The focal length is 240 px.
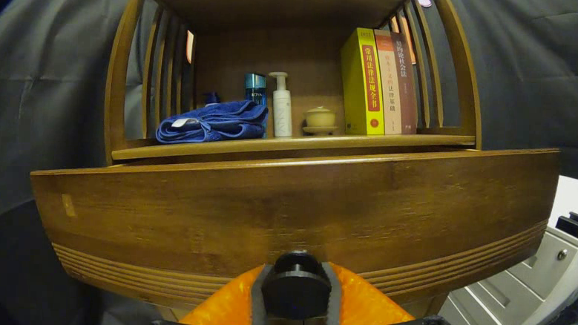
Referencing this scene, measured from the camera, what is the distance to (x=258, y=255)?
153mm

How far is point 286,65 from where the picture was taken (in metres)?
0.62

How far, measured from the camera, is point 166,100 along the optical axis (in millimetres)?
471

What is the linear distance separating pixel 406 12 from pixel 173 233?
64.2 cm

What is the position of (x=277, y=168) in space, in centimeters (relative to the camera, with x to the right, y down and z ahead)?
(-0.7, 0.4, 14.7)

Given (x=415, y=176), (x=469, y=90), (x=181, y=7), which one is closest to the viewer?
(x=415, y=176)

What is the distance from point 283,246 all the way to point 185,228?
70 mm

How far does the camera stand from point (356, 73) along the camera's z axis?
0.49 metres

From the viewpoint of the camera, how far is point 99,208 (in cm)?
15.6

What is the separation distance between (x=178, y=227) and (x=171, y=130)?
27.6 cm

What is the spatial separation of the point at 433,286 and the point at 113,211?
0.26 metres

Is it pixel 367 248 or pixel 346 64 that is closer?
pixel 367 248

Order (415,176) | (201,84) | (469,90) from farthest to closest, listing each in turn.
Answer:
(201,84)
(469,90)
(415,176)

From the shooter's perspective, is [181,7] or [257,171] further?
[181,7]

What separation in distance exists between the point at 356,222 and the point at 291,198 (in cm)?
4.6

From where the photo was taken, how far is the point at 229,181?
0.491 feet

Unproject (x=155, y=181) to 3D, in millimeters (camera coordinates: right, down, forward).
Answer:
(-94, 14, 152)

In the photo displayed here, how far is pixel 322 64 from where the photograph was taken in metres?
0.62

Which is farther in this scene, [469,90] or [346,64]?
[346,64]

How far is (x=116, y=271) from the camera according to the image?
0.16 metres

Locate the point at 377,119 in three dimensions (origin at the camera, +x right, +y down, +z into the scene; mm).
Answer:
(178, -102, 462)

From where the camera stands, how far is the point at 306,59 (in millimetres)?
615

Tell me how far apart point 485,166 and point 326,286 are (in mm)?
152
